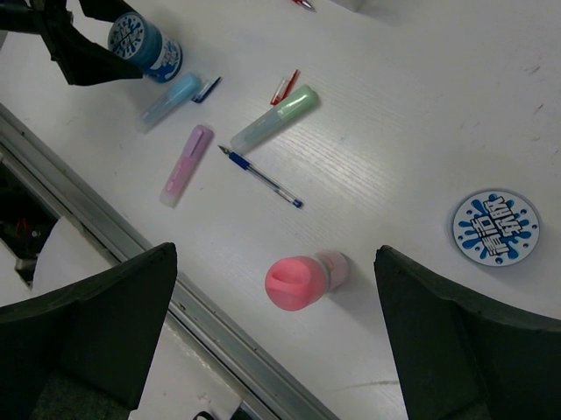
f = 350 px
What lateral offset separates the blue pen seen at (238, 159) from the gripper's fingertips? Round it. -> About 6 cm to the left.
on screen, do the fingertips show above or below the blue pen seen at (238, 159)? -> The fingertips appear below the blue pen seen at (238, 159) in the photo.
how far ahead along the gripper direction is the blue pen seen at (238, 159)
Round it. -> Looks like 24 cm.
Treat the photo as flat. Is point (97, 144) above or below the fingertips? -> In the photo, point (97, 144) is above the fingertips.
